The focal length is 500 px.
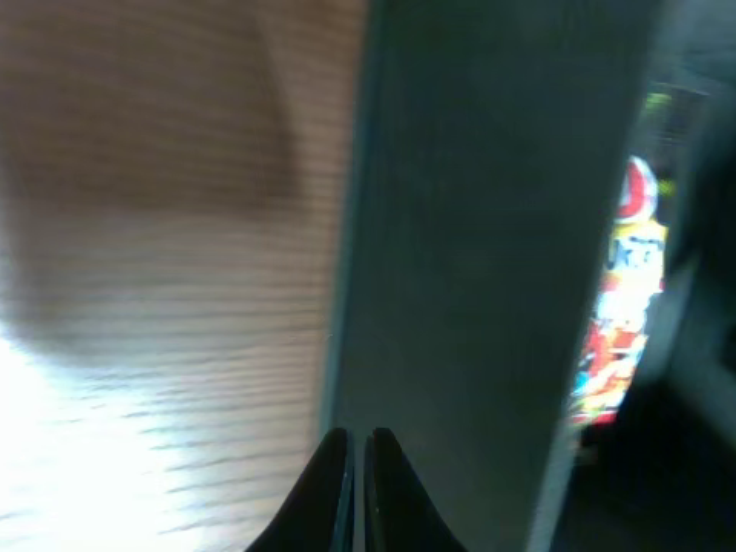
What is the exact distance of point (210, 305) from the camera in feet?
0.426

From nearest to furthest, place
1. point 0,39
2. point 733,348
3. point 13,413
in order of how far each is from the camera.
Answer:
point 0,39, point 13,413, point 733,348

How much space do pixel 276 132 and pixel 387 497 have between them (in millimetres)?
92

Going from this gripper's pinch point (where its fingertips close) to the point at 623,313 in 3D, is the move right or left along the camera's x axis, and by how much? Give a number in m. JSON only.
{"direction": "right", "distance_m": 0.097}

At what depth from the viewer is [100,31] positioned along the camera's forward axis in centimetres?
10.0

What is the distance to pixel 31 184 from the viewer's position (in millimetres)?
102

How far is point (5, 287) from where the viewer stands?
0.344ft

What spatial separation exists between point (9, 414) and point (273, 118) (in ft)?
0.308

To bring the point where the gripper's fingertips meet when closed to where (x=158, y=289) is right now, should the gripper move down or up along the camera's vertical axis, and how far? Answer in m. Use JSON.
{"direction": "up", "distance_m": 0.031}

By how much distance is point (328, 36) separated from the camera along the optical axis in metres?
0.125

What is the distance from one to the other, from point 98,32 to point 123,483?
11.1 centimetres

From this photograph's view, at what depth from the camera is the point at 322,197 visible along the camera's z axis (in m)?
0.137

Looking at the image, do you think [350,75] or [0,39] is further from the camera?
[350,75]

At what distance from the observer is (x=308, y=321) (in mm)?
147

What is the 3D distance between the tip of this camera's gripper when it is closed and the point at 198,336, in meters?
0.057

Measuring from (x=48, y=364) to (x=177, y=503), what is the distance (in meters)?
0.057

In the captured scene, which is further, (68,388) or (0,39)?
(68,388)

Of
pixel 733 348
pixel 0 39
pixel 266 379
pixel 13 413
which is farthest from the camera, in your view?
pixel 733 348

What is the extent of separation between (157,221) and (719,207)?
23.8cm

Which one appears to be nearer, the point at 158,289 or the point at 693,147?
the point at 158,289

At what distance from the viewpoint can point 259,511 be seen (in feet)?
0.520

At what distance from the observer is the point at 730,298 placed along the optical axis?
225 millimetres

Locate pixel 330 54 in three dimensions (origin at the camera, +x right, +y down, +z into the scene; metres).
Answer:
(-0.010, -0.056, 0.126)

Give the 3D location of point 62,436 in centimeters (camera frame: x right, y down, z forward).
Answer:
(-7.5, 4.0, 12.0)

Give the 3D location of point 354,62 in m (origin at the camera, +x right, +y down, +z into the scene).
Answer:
(-0.003, -0.056, 0.130)

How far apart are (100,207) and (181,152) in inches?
0.87

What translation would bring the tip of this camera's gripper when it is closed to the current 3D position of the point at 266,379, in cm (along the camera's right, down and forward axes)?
(-2.7, -0.4, 5.0)
